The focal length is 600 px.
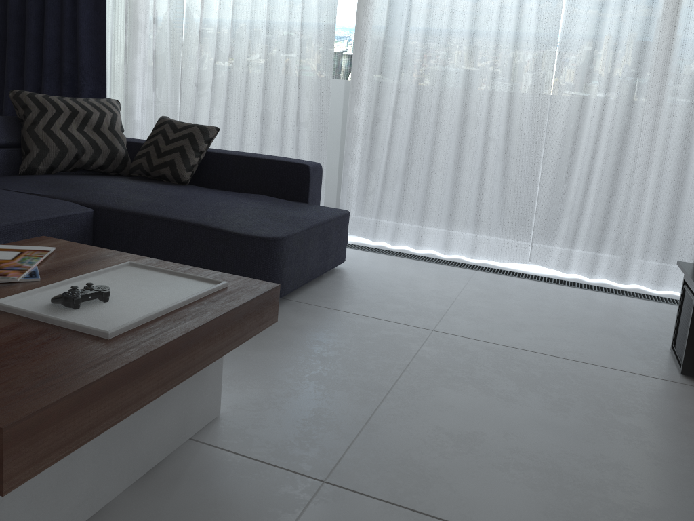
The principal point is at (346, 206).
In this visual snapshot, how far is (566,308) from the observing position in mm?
2707

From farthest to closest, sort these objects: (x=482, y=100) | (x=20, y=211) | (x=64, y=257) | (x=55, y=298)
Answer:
(x=482, y=100)
(x=20, y=211)
(x=64, y=257)
(x=55, y=298)

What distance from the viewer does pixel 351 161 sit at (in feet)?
12.0

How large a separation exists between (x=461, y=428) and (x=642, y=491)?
430mm

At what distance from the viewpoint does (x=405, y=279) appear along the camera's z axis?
2.94 metres

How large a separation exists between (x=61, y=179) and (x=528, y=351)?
229 cm

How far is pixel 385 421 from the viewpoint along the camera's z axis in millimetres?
1571

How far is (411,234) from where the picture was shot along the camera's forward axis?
11.8ft

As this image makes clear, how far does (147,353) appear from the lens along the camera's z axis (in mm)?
1059

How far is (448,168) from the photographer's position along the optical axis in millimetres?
3478

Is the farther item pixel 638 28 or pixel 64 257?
pixel 638 28

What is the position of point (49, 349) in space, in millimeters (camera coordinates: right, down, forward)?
(-517, 247, 1041)

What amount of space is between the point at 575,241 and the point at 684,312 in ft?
3.64

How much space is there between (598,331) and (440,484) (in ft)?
4.53

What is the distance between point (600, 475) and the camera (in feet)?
4.64

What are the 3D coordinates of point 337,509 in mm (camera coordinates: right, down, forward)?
(-20, 610, 1210)

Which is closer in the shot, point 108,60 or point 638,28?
point 638,28

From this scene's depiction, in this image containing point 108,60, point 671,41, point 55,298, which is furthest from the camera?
point 108,60

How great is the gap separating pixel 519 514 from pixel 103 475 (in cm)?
84

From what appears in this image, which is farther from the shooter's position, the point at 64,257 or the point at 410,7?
the point at 410,7

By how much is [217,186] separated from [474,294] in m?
1.51

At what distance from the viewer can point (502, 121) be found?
3.32 metres

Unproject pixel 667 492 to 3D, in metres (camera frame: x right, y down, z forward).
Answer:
(0.73, 0.65, 1.37)
